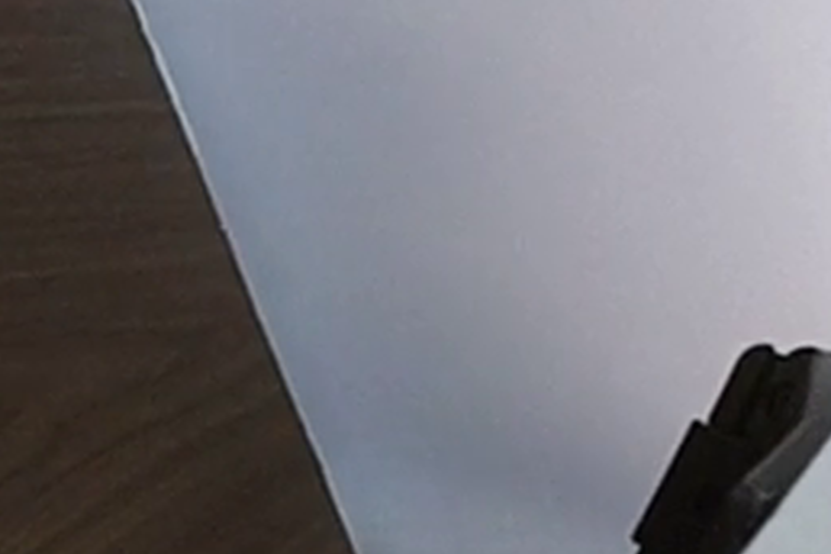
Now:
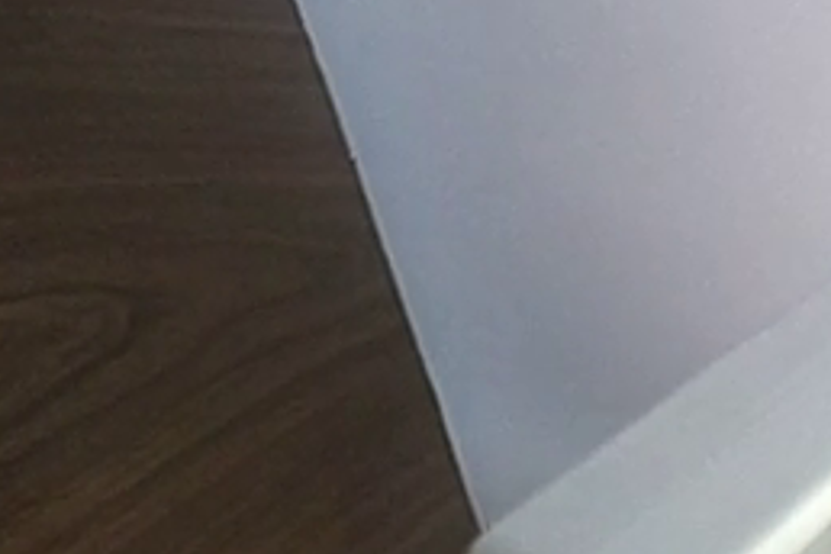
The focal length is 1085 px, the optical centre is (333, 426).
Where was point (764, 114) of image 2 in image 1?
[636, 161]
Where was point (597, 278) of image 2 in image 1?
[476, 334]
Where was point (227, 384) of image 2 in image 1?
[86, 475]
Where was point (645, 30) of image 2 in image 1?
[513, 84]
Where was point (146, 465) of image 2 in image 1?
out of view
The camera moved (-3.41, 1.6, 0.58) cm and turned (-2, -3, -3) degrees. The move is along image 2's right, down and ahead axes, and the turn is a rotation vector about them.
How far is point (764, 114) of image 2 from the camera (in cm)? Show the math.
In image 1: (636, 161)
Lens distortion: too large to triangulate
Depth by eye: about 56.1 cm
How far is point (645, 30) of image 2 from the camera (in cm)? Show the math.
In image 1: (513, 84)
Lens distortion: too large to triangulate
Depth by eye: about 57.4 cm
